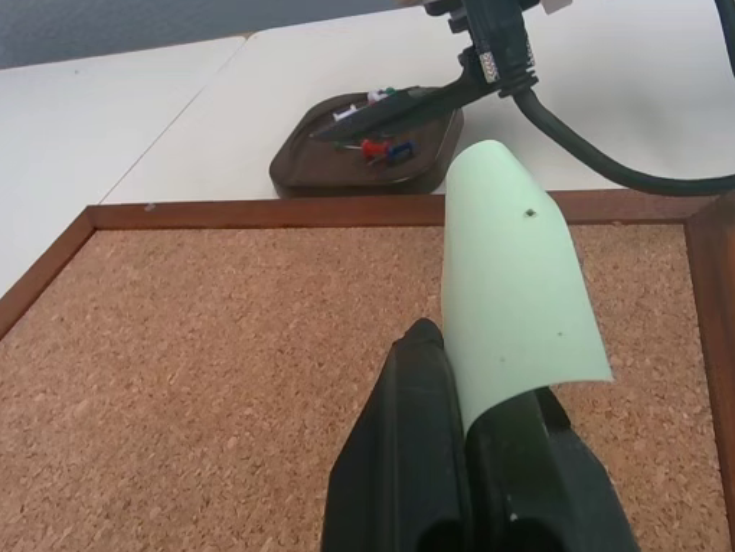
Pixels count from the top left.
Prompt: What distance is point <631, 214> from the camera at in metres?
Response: Around 0.199m.

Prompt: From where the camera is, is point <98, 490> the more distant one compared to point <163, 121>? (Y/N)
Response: N.

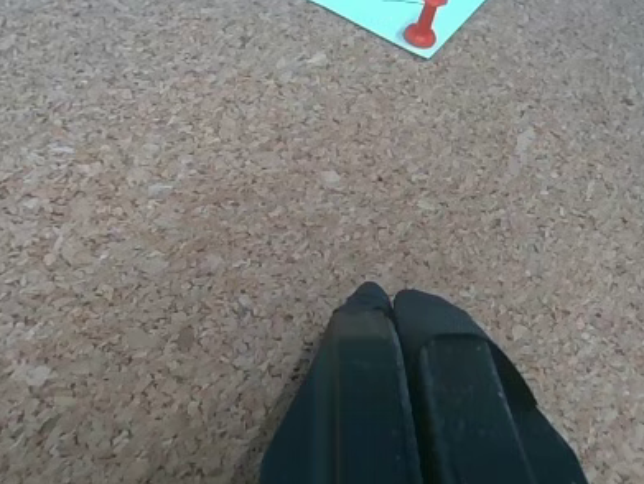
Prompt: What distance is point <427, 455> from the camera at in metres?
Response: Around 0.063m.

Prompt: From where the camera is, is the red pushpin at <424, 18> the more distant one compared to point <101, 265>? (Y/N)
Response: Y.

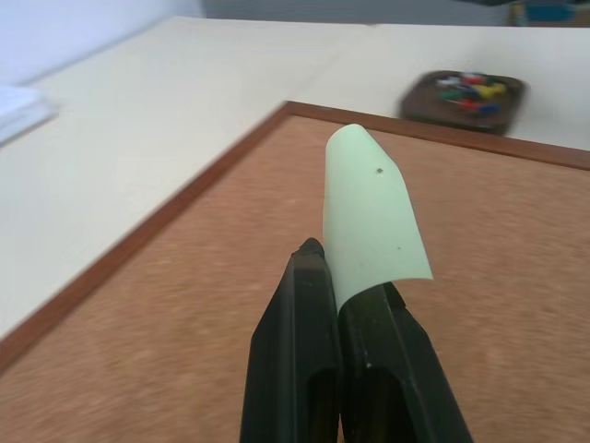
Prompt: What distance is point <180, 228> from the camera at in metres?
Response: Around 0.228m.

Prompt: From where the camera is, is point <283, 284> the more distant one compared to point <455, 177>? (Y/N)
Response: N.

